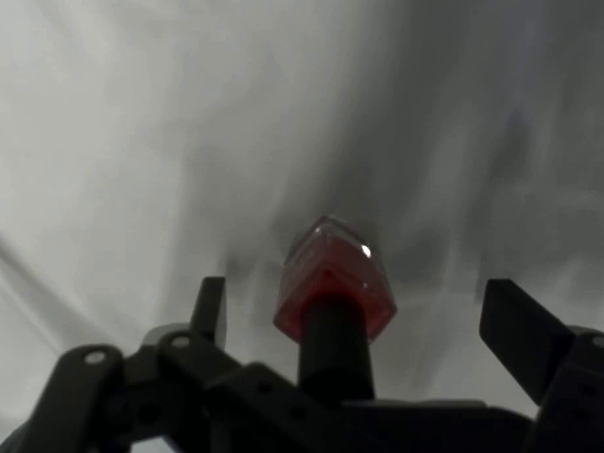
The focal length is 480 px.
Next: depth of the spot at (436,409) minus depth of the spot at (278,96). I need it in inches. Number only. -2.5
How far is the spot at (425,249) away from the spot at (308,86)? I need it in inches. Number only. 2.8
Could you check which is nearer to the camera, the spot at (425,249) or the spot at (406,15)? spot at (406,15)
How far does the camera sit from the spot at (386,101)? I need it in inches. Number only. 6.3
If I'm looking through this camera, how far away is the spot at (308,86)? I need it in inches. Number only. 6.3
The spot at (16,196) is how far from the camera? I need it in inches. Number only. 7.0
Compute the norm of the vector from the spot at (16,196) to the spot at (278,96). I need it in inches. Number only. 4.2
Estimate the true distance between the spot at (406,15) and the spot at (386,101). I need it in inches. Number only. 1.0
